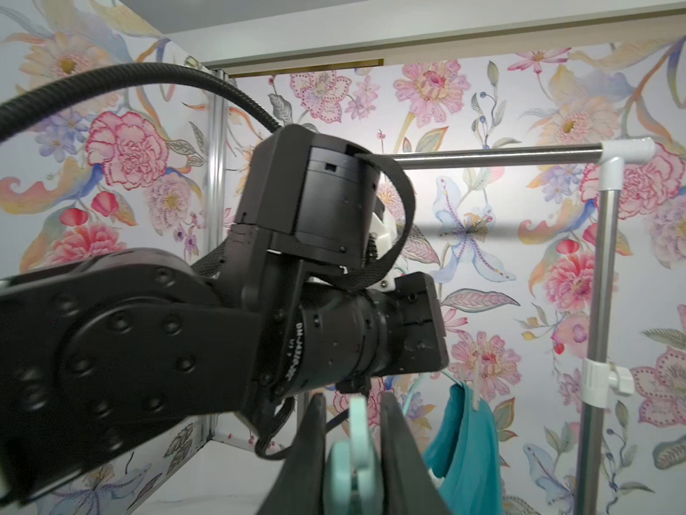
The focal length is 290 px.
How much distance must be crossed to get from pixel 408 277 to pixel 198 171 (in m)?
0.755

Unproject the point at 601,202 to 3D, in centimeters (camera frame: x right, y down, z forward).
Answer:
(32.8, -6.5, 35.1)

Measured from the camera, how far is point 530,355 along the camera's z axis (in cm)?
63.2

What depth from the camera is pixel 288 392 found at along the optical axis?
0.129m

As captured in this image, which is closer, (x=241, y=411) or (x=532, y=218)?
(x=241, y=411)

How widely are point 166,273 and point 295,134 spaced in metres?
0.078

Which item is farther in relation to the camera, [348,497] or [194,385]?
[194,385]

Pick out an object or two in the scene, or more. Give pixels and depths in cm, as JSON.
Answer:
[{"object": "mint-green plastic clothespin", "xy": [353, 446], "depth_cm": 7.5}]

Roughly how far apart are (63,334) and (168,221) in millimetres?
724

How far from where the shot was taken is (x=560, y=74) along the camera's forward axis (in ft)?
1.897

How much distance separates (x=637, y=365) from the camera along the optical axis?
0.574 metres

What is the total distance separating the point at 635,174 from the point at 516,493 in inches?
27.05

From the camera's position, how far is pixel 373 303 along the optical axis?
7.36 inches

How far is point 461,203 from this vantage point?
25.60 inches

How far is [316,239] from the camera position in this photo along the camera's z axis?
0.133 meters

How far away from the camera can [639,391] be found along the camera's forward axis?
57.6 cm

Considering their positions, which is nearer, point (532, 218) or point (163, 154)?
point (532, 218)

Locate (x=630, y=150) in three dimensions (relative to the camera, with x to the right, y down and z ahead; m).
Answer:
(0.348, -0.120, 0.332)
